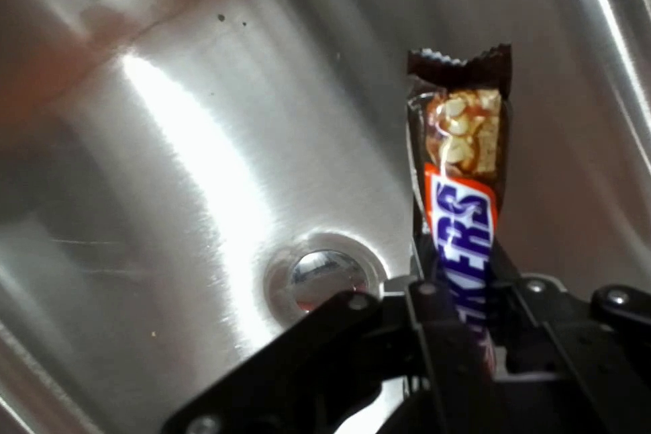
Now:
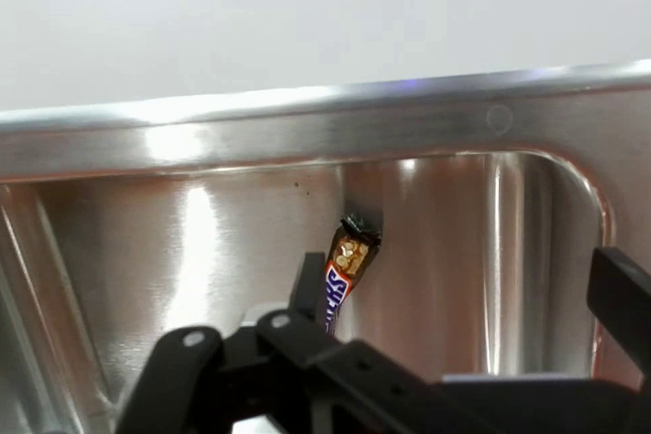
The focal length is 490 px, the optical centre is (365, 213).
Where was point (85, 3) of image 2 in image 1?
out of view
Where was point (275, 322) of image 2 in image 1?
on the gripper
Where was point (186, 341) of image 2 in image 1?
on the gripper
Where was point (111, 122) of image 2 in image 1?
out of view
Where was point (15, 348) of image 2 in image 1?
out of view
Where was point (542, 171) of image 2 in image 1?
out of view
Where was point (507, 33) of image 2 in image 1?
out of view
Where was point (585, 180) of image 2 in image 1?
out of view
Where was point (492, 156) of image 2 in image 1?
out of view
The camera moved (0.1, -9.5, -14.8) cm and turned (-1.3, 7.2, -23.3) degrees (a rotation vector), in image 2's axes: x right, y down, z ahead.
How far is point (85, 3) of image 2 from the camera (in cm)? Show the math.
Same point in image 1: out of view, so can't triangulate
Estimated depth ≈ 22.1 cm
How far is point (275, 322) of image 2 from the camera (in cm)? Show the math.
Same point in image 1: it moves with the camera, so can't triangulate
Estimated depth ≈ 11.3 cm
